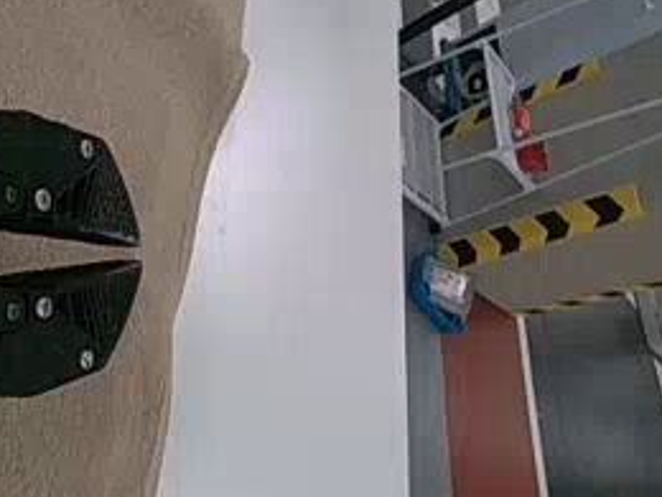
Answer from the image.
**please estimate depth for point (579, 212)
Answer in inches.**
80.9 inches from the camera.

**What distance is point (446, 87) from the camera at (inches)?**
Around 108.2 inches.

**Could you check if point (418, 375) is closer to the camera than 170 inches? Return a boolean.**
True

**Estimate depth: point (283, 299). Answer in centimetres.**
It's 35.5 centimetres away.

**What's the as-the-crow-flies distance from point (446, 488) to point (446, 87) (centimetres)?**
Around 183.5 centimetres, point to point.

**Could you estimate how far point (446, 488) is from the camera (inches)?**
Roughly 77.1 inches.

